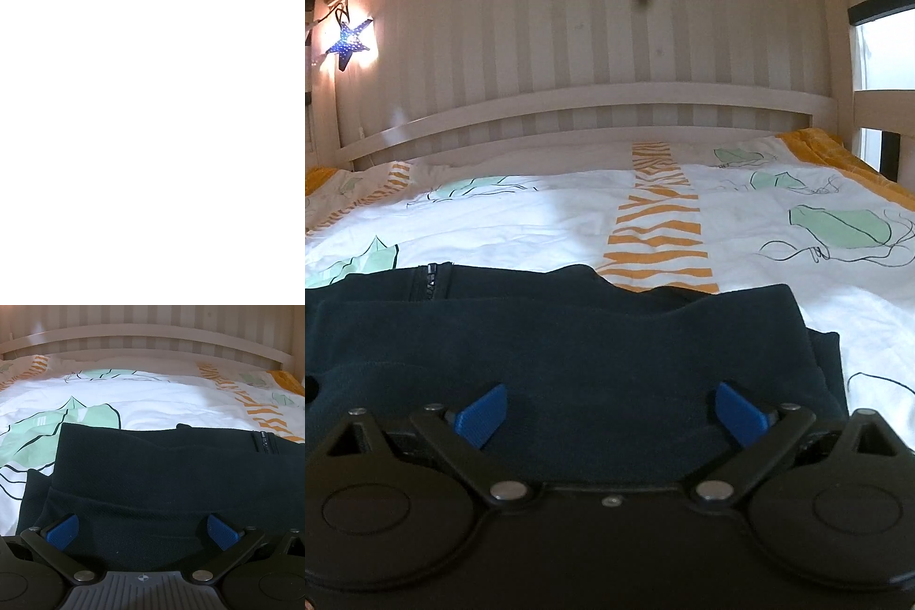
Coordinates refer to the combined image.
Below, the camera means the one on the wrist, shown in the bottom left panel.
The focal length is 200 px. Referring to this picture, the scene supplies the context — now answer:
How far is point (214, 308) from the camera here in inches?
31.89

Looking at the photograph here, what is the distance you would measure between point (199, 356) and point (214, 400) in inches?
24.65

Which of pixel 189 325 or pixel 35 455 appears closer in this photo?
pixel 35 455

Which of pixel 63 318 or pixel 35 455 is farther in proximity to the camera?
pixel 63 318

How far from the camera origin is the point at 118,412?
342 millimetres

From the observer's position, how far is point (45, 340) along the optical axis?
2.787 feet

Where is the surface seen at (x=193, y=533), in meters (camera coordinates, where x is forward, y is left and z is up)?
(0.131, -0.029, -0.053)

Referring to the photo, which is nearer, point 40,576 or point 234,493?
point 40,576

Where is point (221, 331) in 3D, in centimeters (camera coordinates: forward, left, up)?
(87.7, -37.6, 68.2)

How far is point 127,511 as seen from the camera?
0.131 metres

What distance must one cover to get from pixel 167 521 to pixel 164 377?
0.549 m

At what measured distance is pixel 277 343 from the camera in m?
0.869

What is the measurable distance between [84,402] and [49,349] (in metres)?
0.832

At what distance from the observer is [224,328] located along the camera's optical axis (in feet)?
2.844

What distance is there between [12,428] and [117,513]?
30.3cm

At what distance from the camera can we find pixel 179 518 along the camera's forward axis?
0.443 ft

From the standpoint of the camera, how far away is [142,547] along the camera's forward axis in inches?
4.79
